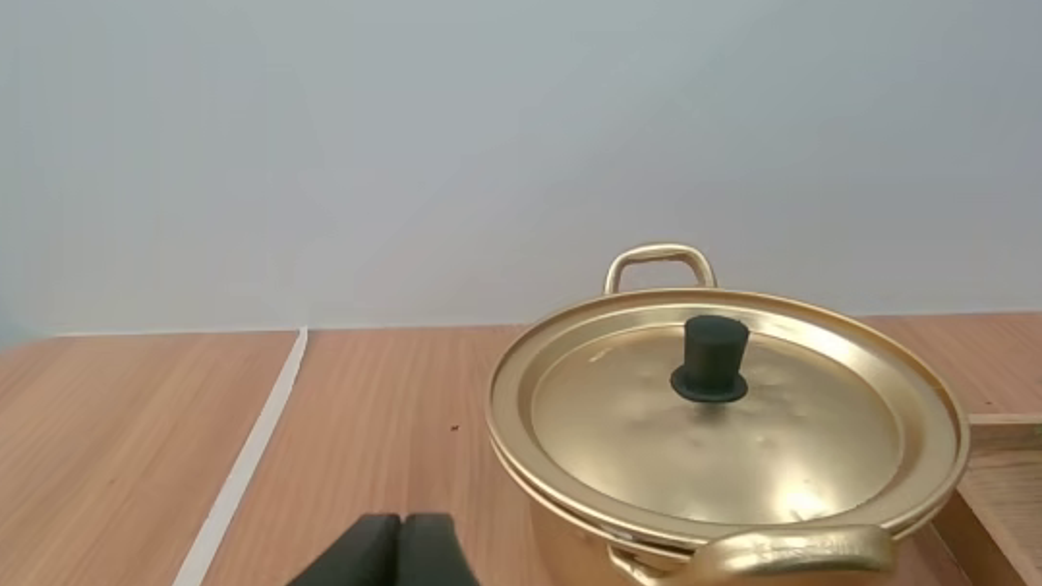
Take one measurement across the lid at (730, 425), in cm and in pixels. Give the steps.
True size ~ 16.9 cm
Opposite edges: (526, 335), (930, 514)
Size in the image = sqrt((930 - 526)**2 + (514 - 335)**2) = 442 px
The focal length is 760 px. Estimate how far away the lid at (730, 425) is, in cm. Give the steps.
Distance = focal length * true size / size in the image = 760 * 16.9 / 442 = 29.1 cm
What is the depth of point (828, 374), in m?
0.296
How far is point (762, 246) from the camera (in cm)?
46.7
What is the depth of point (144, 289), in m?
0.500
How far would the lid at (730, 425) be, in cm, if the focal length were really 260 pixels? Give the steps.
Distance = focal length * true size / size in the image = 260 * 16.9 / 442 = 9.9 cm
